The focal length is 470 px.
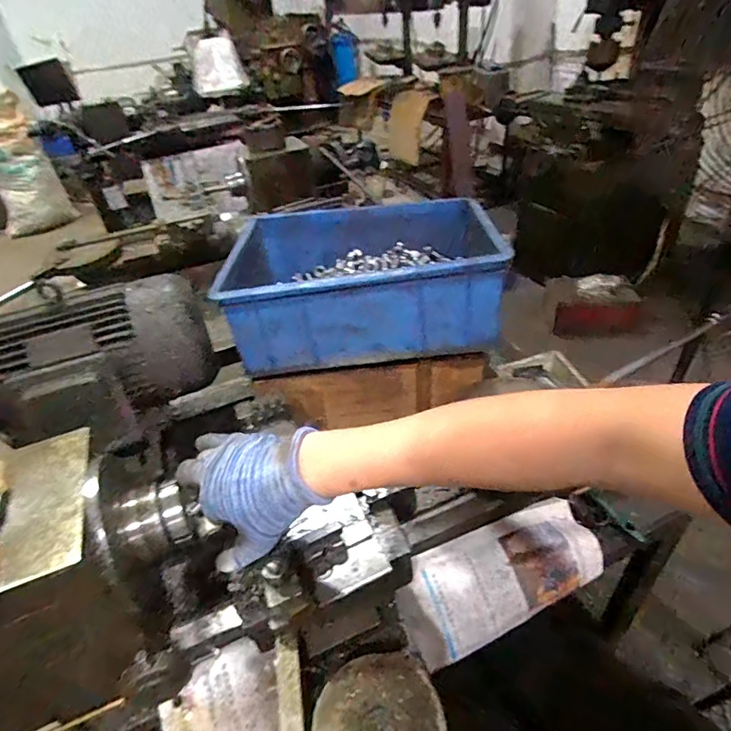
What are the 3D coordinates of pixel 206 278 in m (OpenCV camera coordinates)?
(-0.550, -0.300, 1.621)

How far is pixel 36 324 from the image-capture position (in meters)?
0.650

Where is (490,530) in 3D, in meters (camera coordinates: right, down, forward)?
(0.161, 0.212, 0.603)

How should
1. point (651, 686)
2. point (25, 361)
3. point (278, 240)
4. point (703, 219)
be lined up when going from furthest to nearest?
1. point (703, 219)
2. point (278, 240)
3. point (25, 361)
4. point (651, 686)

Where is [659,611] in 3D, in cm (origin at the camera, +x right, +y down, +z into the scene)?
(75.0, 62.9, 120.1)

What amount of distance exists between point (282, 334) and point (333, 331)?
7.1 centimetres

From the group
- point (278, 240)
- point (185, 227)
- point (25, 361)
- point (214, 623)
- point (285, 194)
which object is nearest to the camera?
point (214, 623)

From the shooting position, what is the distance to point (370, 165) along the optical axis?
1447 millimetres

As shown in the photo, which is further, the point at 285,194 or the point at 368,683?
the point at 285,194

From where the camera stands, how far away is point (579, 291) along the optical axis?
2186 millimetres

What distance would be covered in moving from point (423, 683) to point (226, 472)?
8.96 inches

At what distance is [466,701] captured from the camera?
0.539 m

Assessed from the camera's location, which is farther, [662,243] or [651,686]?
[662,243]

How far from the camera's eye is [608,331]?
228.1cm

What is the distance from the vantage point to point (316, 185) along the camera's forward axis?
1.310 meters

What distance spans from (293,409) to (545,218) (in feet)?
6.634

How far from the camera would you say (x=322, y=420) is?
29.86 inches

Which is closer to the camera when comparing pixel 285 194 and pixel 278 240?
pixel 278 240

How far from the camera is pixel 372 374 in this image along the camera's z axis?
0.707 m

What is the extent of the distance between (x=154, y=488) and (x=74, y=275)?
39.42 inches

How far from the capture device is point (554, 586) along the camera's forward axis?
1.916 ft

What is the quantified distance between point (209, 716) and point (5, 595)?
285 mm

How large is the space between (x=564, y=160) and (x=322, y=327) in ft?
6.175
